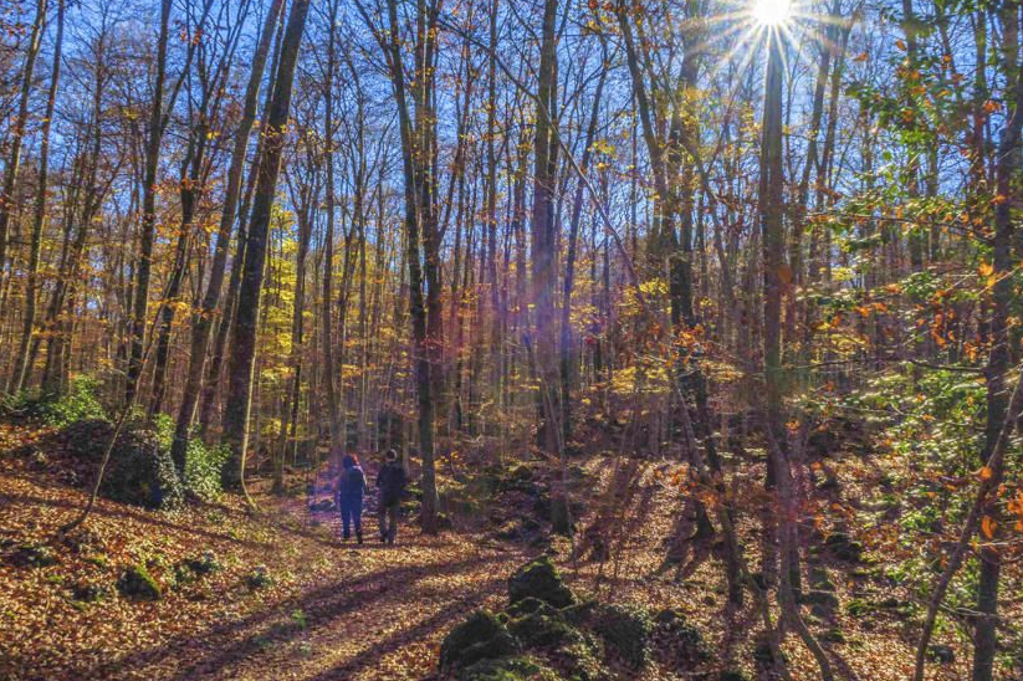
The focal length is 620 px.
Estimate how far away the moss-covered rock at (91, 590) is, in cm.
594.1
